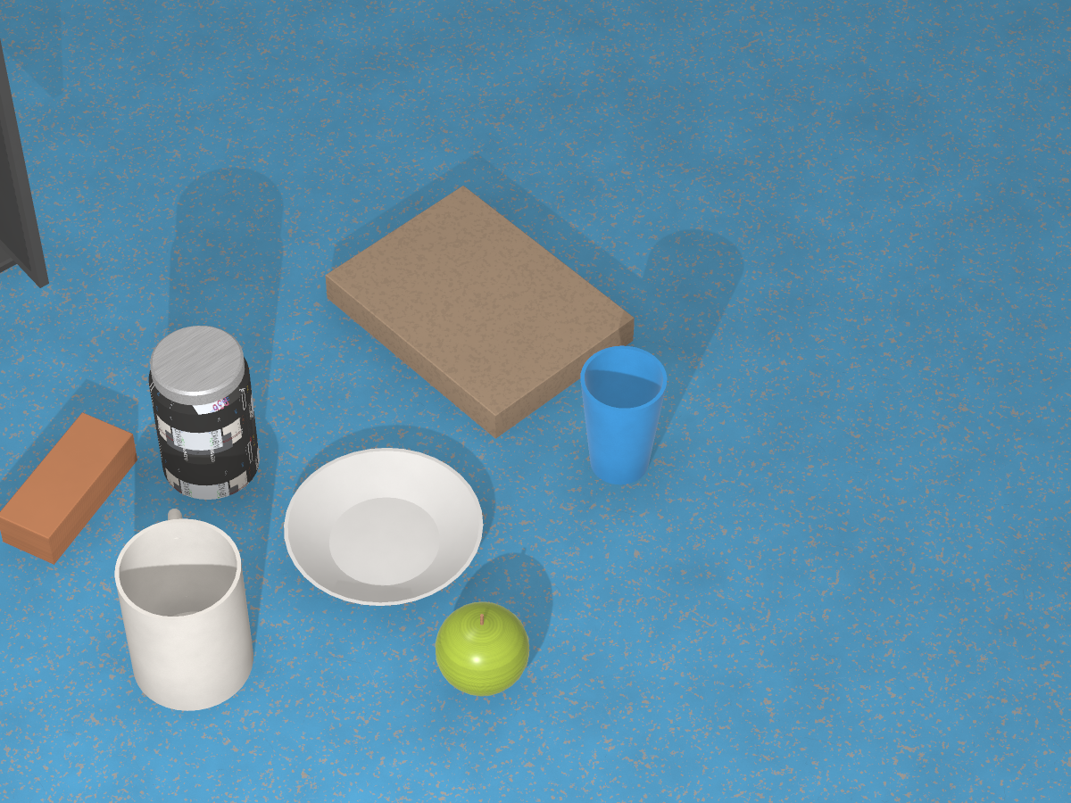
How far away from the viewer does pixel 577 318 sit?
207.4cm

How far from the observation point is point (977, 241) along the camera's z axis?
2.173 m

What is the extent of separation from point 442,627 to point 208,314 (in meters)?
0.401

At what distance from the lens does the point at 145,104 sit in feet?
7.458

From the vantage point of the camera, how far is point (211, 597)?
190.0 cm

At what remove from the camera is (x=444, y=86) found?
7.518ft

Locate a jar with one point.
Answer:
(203, 412)

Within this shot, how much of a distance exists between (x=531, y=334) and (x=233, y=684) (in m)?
0.389

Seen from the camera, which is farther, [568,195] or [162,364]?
[568,195]

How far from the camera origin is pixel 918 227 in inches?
85.93

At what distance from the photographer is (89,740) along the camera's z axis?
6.061 feet

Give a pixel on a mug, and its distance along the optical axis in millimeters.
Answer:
[181, 585], 1890 millimeters

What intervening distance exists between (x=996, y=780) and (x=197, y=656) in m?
0.570

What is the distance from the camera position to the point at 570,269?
6.919ft

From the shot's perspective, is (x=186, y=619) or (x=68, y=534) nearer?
(x=186, y=619)

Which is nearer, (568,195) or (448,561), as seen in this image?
(448,561)

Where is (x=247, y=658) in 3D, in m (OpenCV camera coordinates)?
(-0.208, 0.186, 1.871)

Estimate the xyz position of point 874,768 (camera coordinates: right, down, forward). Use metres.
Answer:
(0.240, 0.261, 1.837)

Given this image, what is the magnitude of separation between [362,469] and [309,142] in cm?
38.3
